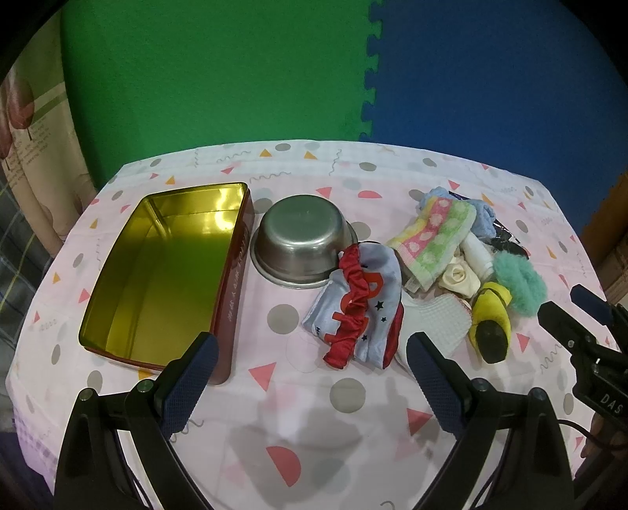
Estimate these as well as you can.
Seen from the camera, pixel (266, 269) lies at a depth of 26.5 cm.
In this photo, of pixel (367, 421) and pixel (188, 173), the more distant one is pixel (188, 173).
Pixel (244, 349) and pixel (207, 94) differ in depth, and the closer of them is pixel (244, 349).
